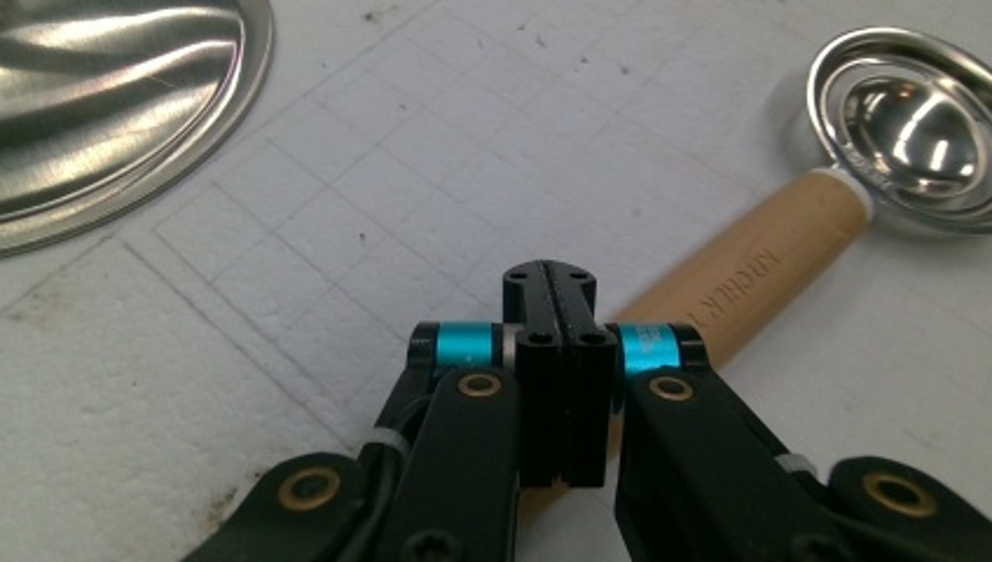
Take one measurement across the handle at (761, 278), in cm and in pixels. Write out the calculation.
True span ≈ 2.3 cm
Endpoints: (720, 234), (786, 304)
Apparent span = √((786 − 720)² + (304 − 234)²) = 96 px
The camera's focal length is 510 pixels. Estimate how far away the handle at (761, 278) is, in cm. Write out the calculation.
Depth = focal length × true span ÷ apparent span = 510 × 2.3 ÷ 96 = 12.2 cm
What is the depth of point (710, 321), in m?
0.104
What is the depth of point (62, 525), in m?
0.101
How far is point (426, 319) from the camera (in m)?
0.126
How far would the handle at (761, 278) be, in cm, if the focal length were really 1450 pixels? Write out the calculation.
Depth = focal length × true span ÷ apparent span = 1450 × 2.3 ÷ 96 = 34.7 cm
